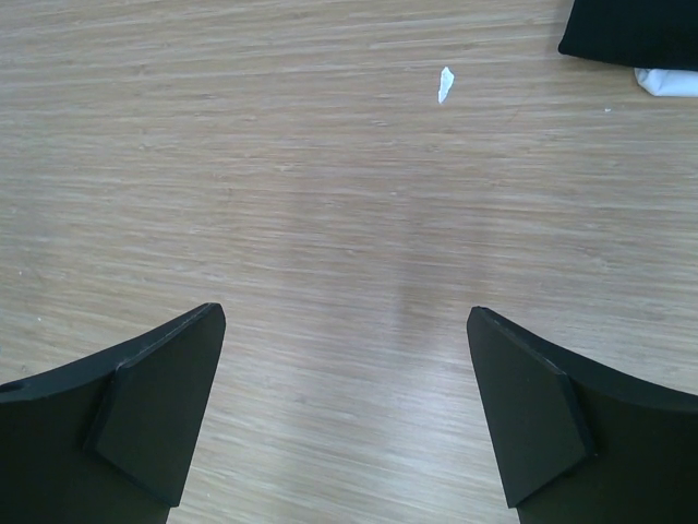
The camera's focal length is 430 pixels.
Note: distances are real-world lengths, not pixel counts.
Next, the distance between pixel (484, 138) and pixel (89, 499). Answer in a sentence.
It's about 315 mm.
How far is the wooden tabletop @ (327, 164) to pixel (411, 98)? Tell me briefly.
Around 86 mm.
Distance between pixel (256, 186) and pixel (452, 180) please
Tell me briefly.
Roughly 169 mm.
